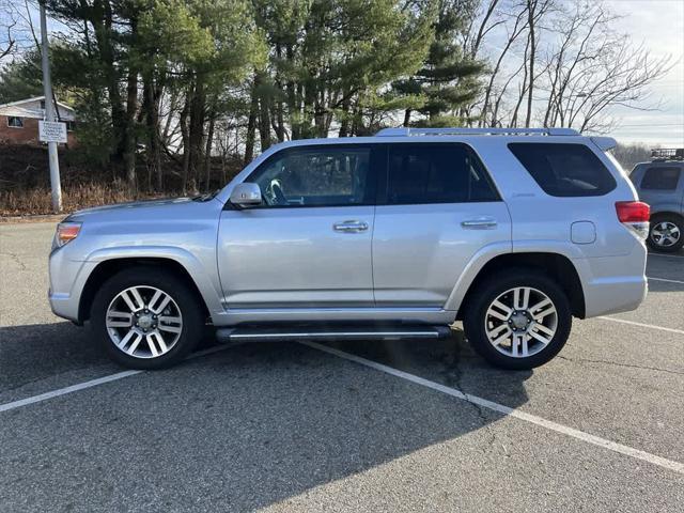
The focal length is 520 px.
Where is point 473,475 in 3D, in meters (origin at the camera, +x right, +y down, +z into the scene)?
(0.73, 1.21, 2.86)

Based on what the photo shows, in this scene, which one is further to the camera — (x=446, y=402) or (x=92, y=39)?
(x=92, y=39)

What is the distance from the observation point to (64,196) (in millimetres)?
17750

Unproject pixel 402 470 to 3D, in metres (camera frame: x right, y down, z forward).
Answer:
(0.34, 1.20, 2.88)

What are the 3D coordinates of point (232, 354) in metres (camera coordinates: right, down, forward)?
(-0.99, 0.88, 4.64)

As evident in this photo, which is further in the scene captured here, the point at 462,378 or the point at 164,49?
the point at 164,49

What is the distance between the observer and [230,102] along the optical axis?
20609mm

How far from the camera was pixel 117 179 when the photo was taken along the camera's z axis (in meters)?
20.0

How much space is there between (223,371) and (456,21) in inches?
1171

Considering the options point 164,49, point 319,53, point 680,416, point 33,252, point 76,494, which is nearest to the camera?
point 76,494

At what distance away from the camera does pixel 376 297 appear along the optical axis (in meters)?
4.09

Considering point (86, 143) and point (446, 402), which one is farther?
point (86, 143)

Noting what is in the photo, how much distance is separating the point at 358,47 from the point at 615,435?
2084cm

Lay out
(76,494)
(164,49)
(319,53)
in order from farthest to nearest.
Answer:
1. (319,53)
2. (164,49)
3. (76,494)

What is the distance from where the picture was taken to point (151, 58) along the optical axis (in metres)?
16.2

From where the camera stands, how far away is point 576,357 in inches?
182

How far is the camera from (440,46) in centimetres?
2825

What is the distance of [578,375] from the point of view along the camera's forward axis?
13.8 feet

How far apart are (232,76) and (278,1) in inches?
190

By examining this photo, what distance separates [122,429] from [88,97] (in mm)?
17050

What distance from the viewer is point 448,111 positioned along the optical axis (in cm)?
2977

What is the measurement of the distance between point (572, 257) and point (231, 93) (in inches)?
744

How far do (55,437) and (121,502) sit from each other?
0.91m
